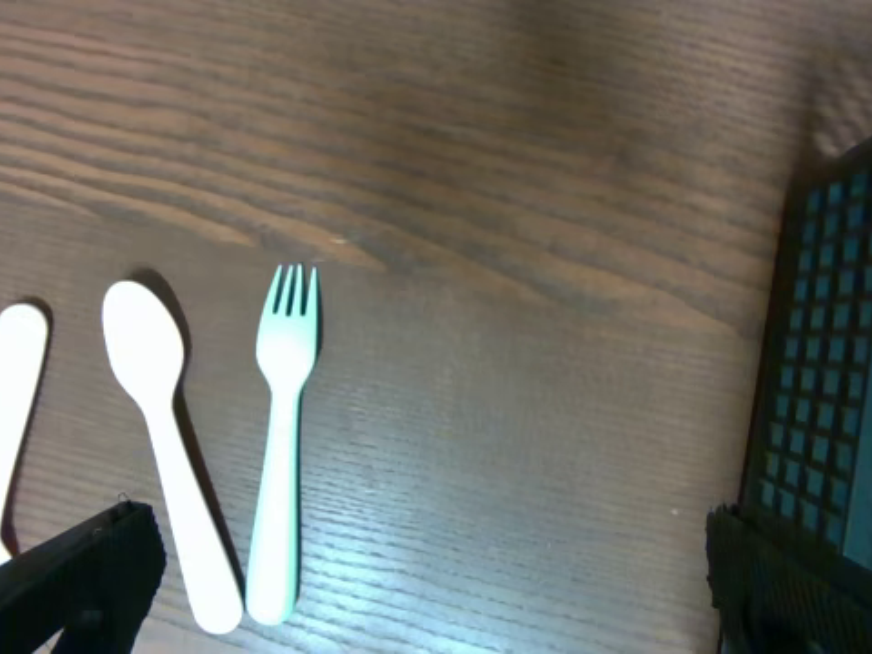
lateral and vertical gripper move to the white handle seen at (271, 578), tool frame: Left by 69 mm, then down by 142 mm
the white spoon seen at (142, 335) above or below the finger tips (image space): Above
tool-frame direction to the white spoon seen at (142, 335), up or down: Down
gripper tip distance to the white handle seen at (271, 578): 195 mm
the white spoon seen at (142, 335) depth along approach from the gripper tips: 161 mm
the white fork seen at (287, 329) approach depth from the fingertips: 160 mm
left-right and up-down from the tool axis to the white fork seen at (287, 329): Left by 61 mm, then down by 42 mm
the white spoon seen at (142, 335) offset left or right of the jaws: Left by 126 mm
